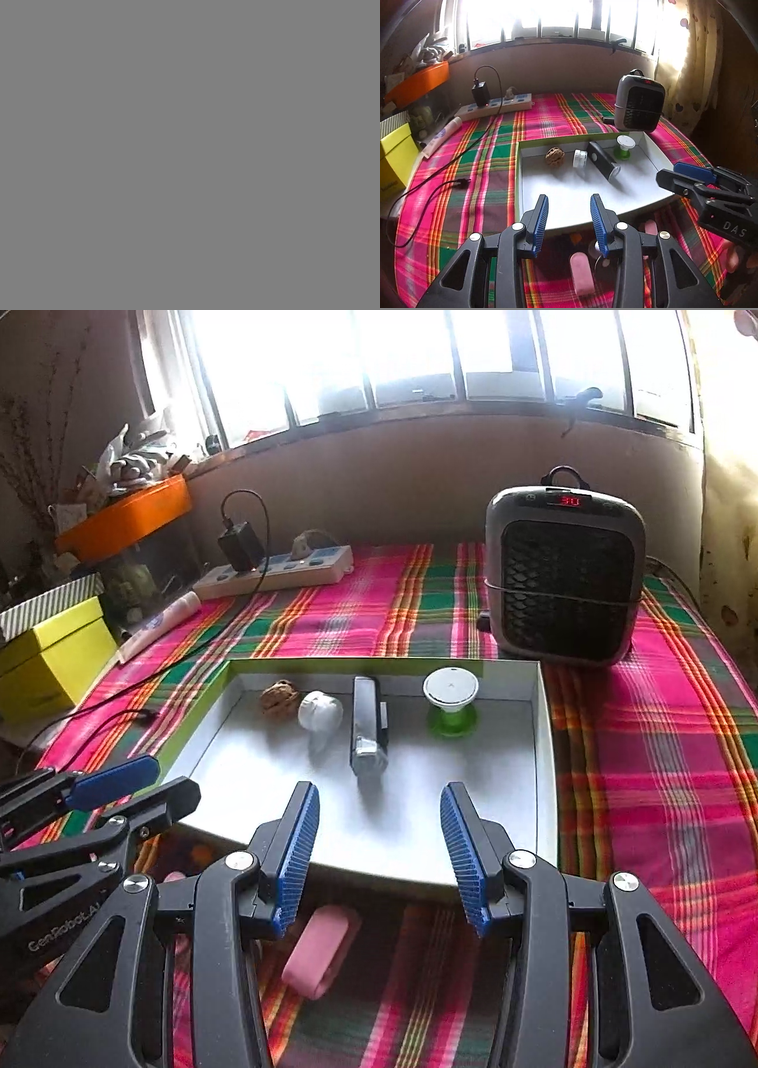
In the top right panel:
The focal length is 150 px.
A gripper closing on the brown walnut near [555, 157] needs an opening of about 2.8 centimeters.
The depth of the small white jar near [579, 158] is 21.7 centimeters.
In this image, the depth of the brown walnut near [555, 157] is roughly 21.5 centimeters.
